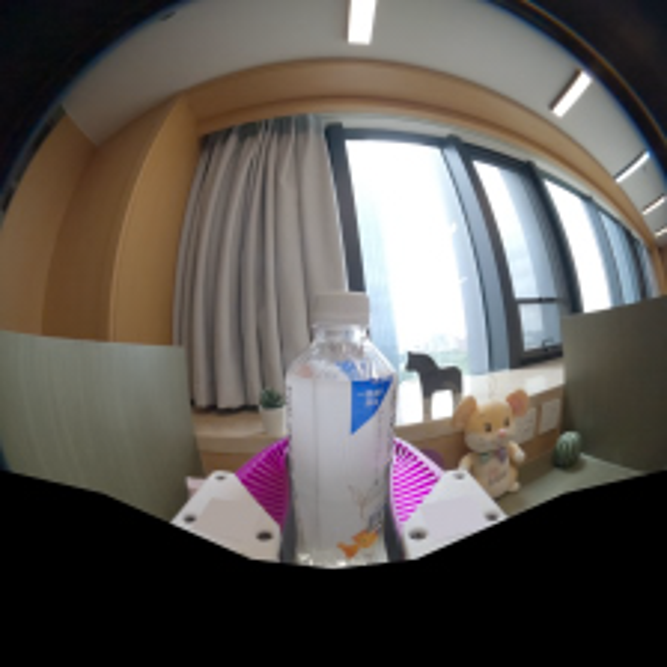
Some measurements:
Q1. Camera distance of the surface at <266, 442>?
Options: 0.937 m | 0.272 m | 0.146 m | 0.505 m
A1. 0.505 m

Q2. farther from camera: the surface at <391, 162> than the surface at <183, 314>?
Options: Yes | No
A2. Yes

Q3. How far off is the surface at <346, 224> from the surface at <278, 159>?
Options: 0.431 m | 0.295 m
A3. 0.431 m

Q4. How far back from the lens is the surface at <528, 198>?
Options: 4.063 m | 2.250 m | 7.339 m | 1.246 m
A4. 1.246 m

